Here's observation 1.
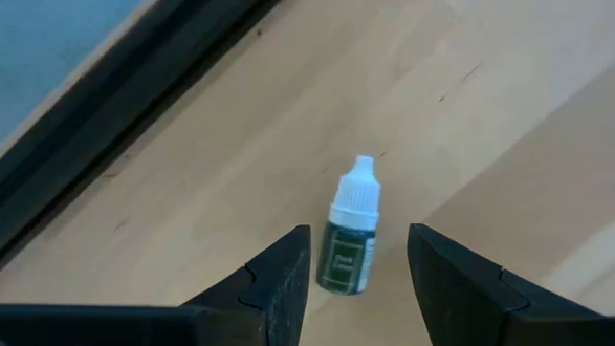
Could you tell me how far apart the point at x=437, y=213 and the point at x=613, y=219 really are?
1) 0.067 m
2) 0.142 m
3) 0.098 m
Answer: 1
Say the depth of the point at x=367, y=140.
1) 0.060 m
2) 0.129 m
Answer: 2
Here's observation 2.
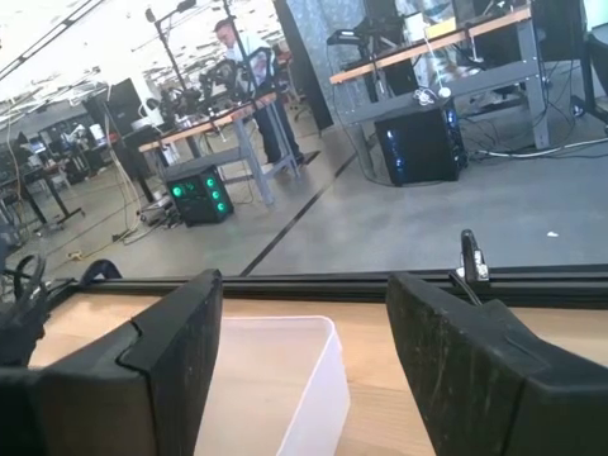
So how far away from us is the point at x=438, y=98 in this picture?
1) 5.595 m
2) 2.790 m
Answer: 2
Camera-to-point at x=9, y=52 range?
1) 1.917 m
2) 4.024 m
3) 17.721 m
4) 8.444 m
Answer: 2
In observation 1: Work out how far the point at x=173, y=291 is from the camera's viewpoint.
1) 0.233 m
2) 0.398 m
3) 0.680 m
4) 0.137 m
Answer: 4
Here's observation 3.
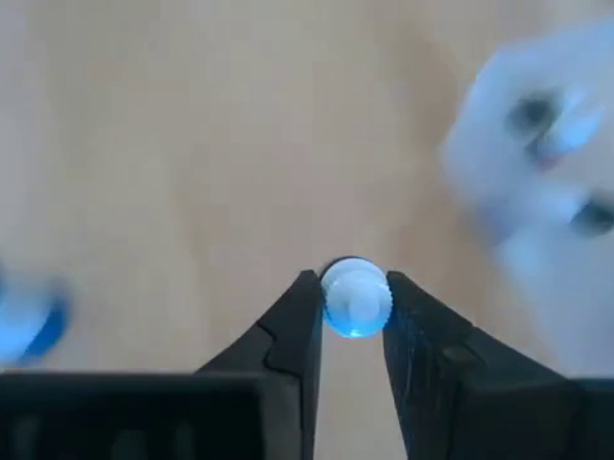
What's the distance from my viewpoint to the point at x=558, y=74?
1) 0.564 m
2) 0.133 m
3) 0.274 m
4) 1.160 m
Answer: 3
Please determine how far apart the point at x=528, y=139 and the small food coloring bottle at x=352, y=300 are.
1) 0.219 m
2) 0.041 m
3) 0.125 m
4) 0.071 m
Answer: 1
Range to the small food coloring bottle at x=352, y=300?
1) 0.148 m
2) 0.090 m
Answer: 2
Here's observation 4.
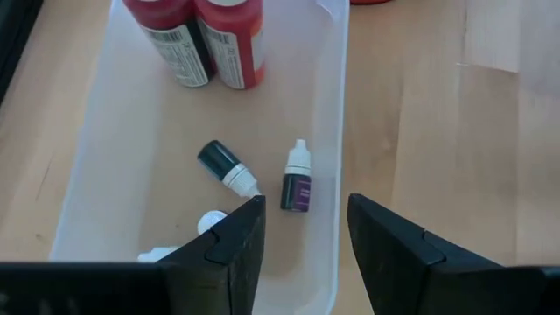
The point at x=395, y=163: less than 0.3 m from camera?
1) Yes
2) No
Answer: 1
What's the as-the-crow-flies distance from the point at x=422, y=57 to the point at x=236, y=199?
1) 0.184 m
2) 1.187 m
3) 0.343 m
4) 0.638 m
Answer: 1
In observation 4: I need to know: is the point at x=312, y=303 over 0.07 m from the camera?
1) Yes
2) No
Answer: 1
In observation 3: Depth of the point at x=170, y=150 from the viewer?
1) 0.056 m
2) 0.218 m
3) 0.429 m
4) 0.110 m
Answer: 2
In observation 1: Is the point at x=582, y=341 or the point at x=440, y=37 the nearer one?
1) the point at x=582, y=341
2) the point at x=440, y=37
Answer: 1
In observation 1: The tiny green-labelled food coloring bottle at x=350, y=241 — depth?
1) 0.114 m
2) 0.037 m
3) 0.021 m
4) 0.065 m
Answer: 1
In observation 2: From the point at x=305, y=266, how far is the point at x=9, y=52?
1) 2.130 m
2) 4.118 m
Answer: 2
